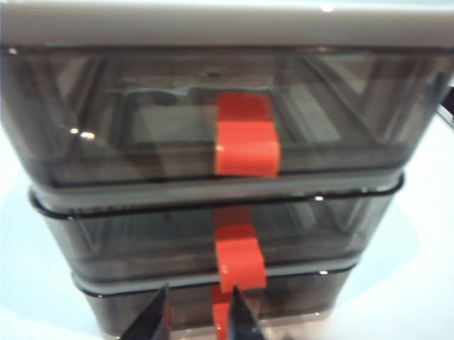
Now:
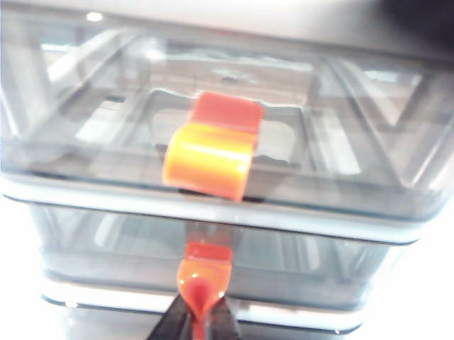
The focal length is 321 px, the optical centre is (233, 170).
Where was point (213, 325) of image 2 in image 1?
moved
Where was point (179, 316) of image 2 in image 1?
on the gripper
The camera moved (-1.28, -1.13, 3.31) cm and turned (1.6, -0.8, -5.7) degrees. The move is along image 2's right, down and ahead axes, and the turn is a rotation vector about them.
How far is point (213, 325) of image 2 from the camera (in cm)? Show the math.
In image 1: it moved, so can't triangulate
Estimated depth: about 7.9 cm
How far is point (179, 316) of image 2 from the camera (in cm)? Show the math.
In image 1: it moves with the camera, so can't triangulate
Estimated depth: about 8.3 cm
